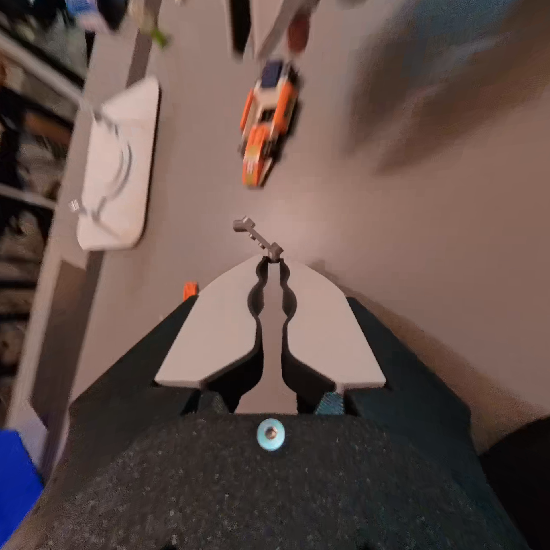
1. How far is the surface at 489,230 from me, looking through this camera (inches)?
Looking through the camera, the surface at 489,230 is about 5.3 inches away.
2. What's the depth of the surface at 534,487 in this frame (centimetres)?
The surface at 534,487 lies at roughly 10.6 centimetres from the camera.
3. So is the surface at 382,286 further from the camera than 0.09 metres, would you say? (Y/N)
Y.
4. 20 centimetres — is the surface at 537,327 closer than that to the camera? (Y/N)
Y.
